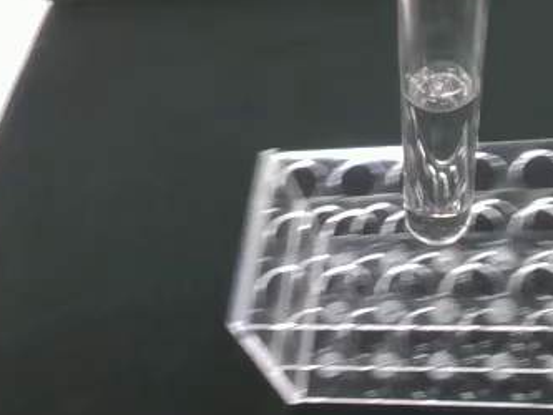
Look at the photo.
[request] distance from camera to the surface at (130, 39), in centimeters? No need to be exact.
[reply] 59
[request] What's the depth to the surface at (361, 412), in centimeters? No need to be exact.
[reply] 42
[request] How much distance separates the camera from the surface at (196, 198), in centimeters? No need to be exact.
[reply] 51
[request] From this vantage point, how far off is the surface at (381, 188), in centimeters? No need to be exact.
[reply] 47
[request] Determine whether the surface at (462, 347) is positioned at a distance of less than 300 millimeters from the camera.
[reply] no
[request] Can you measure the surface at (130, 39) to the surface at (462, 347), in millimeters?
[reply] 282
